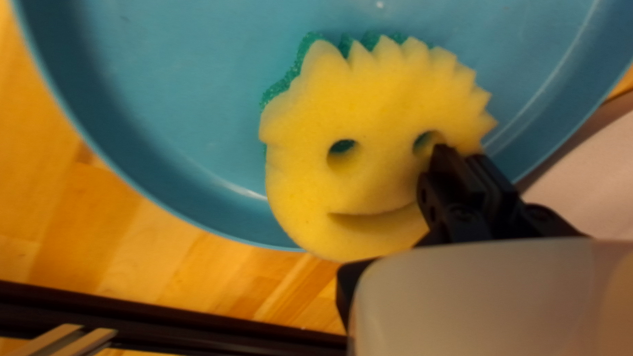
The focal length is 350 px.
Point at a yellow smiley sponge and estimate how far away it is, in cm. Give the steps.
Location: (369, 165)
Endpoints: (296, 243), (427, 47)
Apparent span = sqrt((427 - 296)^2 + (243 - 47)^2) = 236 px
Real span: about 9.5 cm
Distance = focal length * real span / apparent span = 350 * 9.5 / 236 = 14.1 cm
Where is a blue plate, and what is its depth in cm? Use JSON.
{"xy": [165, 119], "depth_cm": 15.4}
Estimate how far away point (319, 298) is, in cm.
26.8
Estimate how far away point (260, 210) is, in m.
0.190
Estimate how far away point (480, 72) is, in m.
0.176
